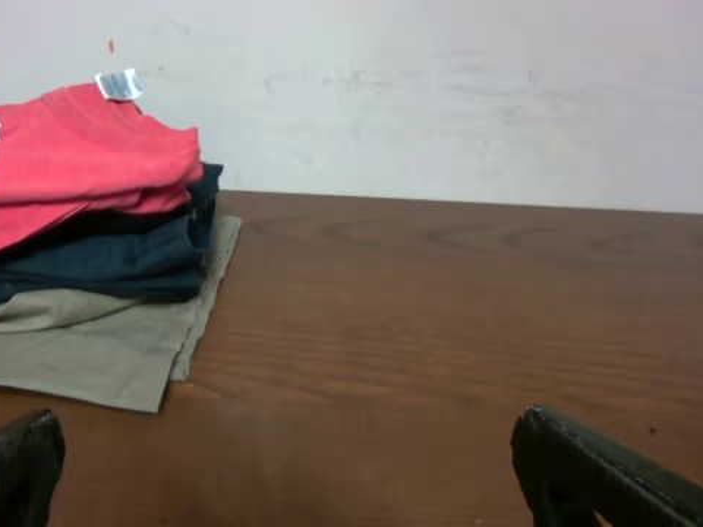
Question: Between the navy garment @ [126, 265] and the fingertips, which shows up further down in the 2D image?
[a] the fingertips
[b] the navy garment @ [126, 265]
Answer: [a]

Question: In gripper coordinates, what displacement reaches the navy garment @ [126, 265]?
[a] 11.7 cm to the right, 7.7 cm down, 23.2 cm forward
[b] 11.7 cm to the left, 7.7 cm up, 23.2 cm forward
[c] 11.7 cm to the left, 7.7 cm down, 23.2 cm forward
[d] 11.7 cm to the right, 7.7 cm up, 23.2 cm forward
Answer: [c]

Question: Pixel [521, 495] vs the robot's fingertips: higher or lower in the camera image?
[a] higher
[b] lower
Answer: [b]

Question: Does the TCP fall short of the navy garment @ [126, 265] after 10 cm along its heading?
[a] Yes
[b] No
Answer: [a]

